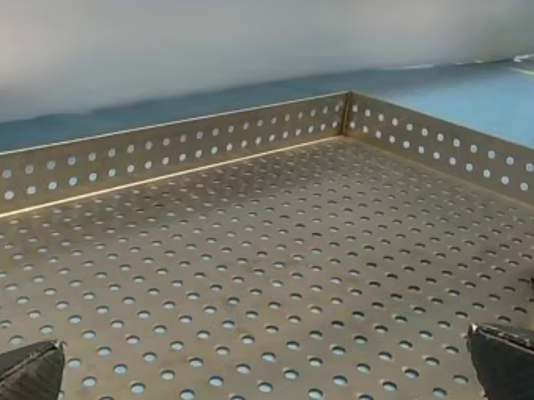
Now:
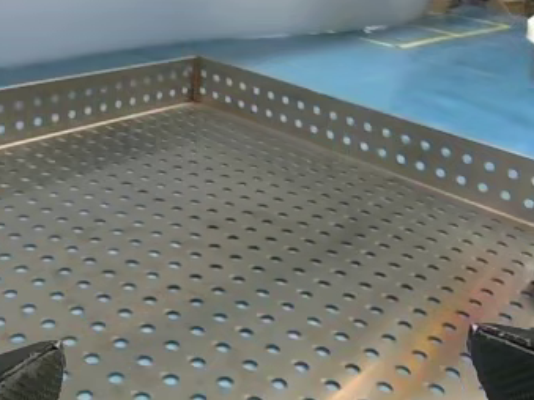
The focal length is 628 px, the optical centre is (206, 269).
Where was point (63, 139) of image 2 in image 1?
[221, 170]
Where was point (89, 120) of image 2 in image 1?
[244, 152]
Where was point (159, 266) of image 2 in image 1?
[318, 300]
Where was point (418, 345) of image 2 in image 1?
out of view
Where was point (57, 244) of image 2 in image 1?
[222, 273]
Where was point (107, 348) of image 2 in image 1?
[275, 376]
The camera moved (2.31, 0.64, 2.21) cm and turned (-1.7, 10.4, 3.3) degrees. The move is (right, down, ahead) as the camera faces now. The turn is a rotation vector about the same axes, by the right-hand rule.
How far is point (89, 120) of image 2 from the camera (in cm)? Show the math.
In image 1: (244, 152)
Lens distortion: small
With the camera's turn undone = (244, 152) rotated by (1.7, -10.4, -3.3) degrees = (122, 133)
Disparity in x = 122 - 89 = 33 px
Pixels from centre = 122 - 206 = -84 px
Depth = (focal length × move right - pixels from centre × move ahead) / disparity = (628 × 2.31 - (-84) × 2.21) / 33 = (1450.68 - (-185.64)) / 33 = 1636.32 / 33 = 49.6 cm
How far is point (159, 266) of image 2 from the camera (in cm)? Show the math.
In image 1: (318, 300)
Lens distortion: small
With the camera's turn undone = (318, 300) rotated by (1.7, -10.4, -3.3) degrees = (204, 278)
Disparity in x = 204 - 159 = 45 px
Pixels from centre = 204 - 206 = -2 px
Depth = (focal length × move right - pixels from centre × move ahead) / disparity = (628 × 2.31 - (-2) × 2.21) / 45 = (1450.68 - (-4.42)) / 45 = 1455.1 / 45 = 32.3 cm
